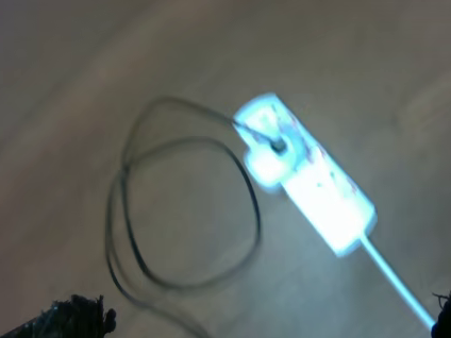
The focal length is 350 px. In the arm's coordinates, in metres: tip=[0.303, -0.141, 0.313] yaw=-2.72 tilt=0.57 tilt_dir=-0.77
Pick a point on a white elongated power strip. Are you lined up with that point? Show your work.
White elongated power strip: at (300, 169)
Spot straight below the gripper: (335, 247)
Error right in the image: about -0.040 m
Error up in the image: about 0.089 m
Image right, in the arm's axes = (cos(yaw), sin(yaw)) = (cos(-2.72), sin(-2.72)) = (-0.912, -0.409)
Image up, in the arm's axes = (-sin(yaw), cos(yaw)) = (0.409, -0.912)
Move = error right * image right + error up * image up = -0.040 * (-0.912, -0.409) + 0.089 * (0.409, -0.912) = (0.073, -0.065) m
Target = tip + move = (0.303, -0.141) + (0.073, -0.065) = (0.376, -0.206) m
Distance to move = sqrt(0.073^2 + (-0.065)^2) = 0.098 m
Lined up (within 0.02 m)? 0.098 >= 0.02, so no
